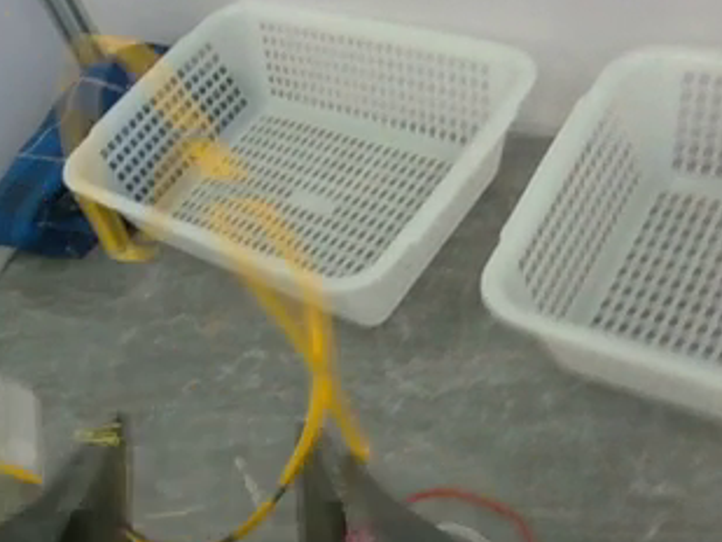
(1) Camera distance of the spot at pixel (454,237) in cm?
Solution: 77.6
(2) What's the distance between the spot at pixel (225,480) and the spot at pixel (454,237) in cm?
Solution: 27.5
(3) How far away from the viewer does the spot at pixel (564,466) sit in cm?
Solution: 62.5
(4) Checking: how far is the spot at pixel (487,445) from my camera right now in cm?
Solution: 64.6
